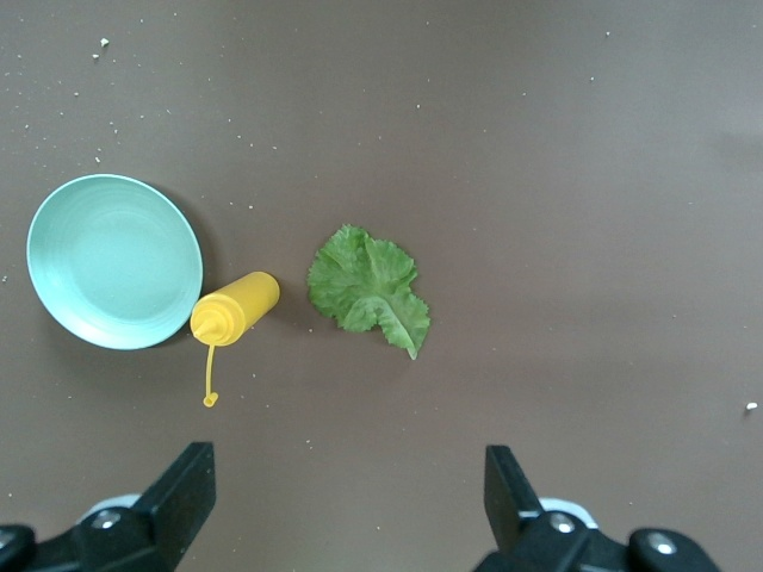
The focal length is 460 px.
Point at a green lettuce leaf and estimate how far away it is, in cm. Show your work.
Position in the image: (368, 290)
Edge pixels: (312, 261), (428, 312)
Apparent size = √((428 − 312)² + (312 − 261)²) = 127 px
True size ≈ 14.6 cm
Distance = focal length × true size / apparent size = 460 × 14.6 / 127 = 52.9 cm
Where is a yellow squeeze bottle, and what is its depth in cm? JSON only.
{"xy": [235, 308], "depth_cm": 40.4}
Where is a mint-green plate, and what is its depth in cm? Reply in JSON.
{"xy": [113, 261], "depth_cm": 53.3}
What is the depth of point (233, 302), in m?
0.404
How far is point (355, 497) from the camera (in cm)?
59.4
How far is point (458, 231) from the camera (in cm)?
52.3
